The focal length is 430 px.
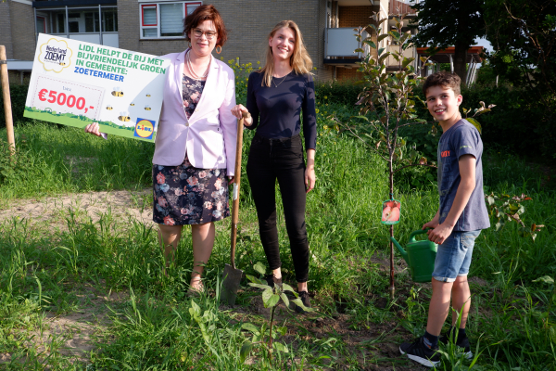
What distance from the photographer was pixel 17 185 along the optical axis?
5.25 meters

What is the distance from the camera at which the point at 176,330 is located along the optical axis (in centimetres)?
226

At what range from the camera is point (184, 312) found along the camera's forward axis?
2.46 m

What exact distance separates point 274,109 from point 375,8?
683 inches

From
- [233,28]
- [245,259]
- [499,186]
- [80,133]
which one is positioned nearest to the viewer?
[245,259]

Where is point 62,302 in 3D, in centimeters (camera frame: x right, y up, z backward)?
(-137, -74, -270)

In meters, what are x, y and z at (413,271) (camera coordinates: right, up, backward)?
(0.79, -0.50, -2.48)

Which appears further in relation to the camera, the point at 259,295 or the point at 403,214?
the point at 403,214

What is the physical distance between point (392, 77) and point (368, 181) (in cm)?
242

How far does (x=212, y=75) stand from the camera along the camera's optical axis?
2760 millimetres

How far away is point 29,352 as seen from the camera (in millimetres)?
2164

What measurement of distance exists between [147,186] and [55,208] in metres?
1.23

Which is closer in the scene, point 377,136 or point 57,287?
point 57,287

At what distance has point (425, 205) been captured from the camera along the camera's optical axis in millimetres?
4590

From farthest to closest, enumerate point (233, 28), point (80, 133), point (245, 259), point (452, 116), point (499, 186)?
point (233, 28), point (80, 133), point (499, 186), point (245, 259), point (452, 116)

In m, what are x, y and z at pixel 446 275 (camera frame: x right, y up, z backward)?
(0.87, -0.47, -2.20)

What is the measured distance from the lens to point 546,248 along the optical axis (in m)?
3.49

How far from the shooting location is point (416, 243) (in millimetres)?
2430

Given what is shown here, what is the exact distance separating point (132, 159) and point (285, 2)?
1254 cm

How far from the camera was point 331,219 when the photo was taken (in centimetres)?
407

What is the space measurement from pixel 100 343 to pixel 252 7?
54.1 ft

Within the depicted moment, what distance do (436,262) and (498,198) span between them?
0.70 m

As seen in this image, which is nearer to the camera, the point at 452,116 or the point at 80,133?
the point at 452,116
